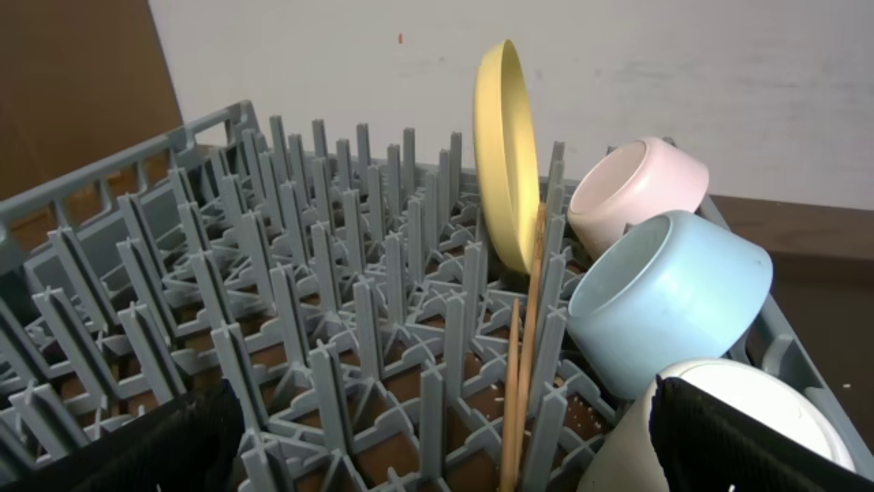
Is the gap between the fingertips and the dish rack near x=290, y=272 smaller than 90 millimeters?
Options: No | Yes
No
